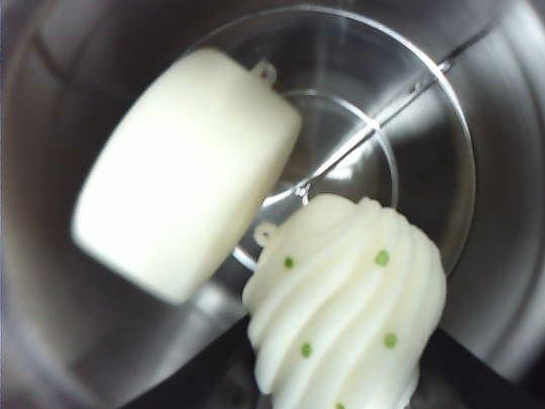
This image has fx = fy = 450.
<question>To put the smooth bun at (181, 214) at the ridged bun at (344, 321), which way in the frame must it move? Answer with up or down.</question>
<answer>down</answer>
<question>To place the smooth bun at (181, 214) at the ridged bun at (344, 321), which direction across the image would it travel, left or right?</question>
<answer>right</answer>
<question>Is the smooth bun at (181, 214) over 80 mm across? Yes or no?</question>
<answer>no</answer>
